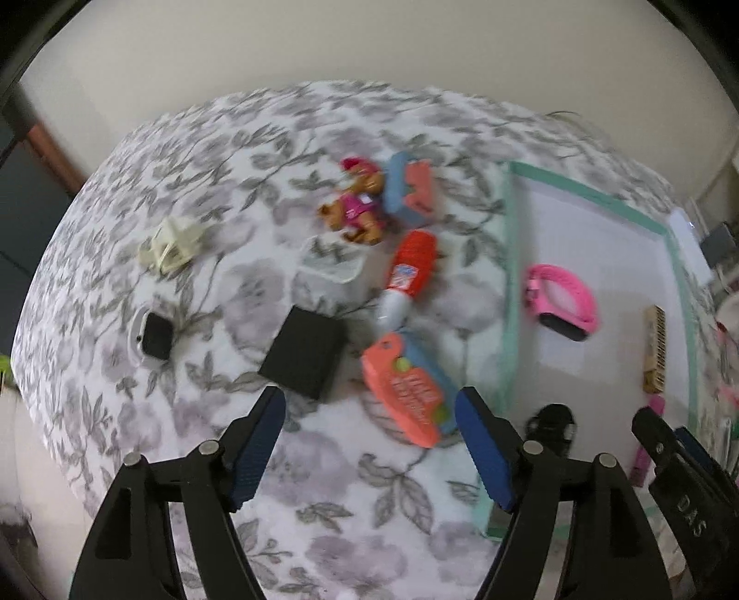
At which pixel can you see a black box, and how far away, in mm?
[303,353], 162 mm

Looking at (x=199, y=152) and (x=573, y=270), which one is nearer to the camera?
(x=573, y=270)

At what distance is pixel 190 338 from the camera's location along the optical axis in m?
0.201

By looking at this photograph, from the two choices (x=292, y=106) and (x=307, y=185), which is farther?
(x=292, y=106)

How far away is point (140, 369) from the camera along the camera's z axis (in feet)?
0.635

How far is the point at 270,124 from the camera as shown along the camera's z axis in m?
0.303

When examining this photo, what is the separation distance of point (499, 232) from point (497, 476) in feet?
0.661

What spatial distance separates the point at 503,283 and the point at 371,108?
280 mm

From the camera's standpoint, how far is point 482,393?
0.172 metres

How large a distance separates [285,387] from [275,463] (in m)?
0.060

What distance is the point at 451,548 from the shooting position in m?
0.135

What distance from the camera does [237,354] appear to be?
0.193 meters

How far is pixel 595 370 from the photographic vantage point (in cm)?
16.4

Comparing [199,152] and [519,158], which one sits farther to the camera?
[199,152]

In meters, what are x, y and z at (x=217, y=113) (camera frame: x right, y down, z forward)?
(-0.265, -0.358, 0.349)

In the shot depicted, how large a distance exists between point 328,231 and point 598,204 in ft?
0.904

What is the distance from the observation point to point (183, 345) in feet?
0.653

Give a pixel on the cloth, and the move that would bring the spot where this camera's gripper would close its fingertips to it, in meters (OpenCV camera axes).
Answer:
(324, 485), offset (-0.028, 0.074, 0.028)

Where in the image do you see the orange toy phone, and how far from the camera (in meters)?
(409, 390), 0.157 meters

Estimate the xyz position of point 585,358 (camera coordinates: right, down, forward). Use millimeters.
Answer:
(166, 32, 168)
